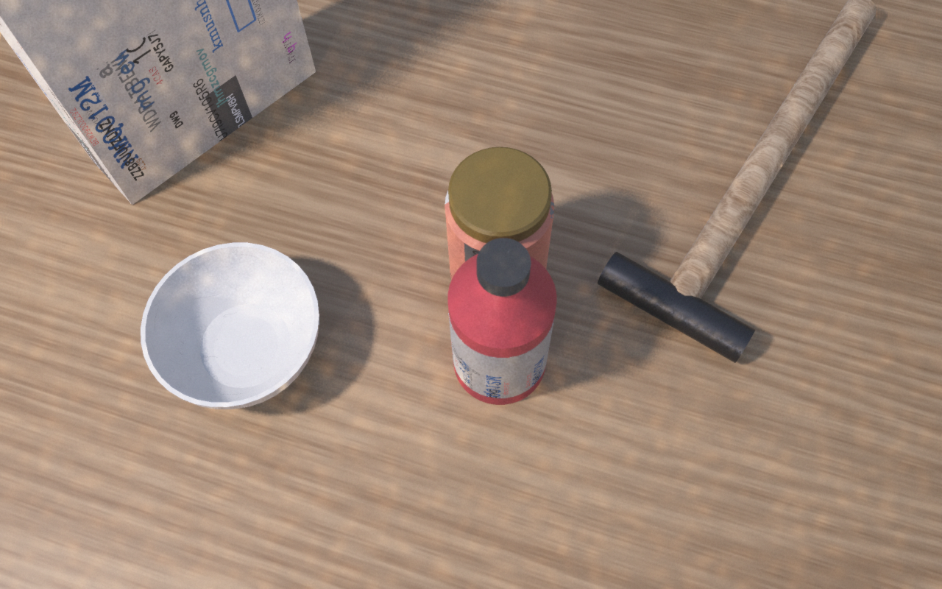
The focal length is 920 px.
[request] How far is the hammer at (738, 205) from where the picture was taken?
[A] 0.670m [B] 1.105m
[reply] [A] 0.670m
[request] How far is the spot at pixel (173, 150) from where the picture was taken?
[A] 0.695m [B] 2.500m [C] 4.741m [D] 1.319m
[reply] [A] 0.695m
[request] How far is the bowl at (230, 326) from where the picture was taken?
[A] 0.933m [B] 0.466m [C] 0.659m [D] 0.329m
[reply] [C] 0.659m
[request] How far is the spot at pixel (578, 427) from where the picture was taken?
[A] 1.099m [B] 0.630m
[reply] [B] 0.630m
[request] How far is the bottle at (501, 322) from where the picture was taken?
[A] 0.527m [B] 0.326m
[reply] [A] 0.527m
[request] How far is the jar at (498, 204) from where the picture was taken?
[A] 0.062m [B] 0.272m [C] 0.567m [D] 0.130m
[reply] [C] 0.567m
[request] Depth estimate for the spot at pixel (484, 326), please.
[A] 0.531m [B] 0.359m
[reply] [A] 0.531m
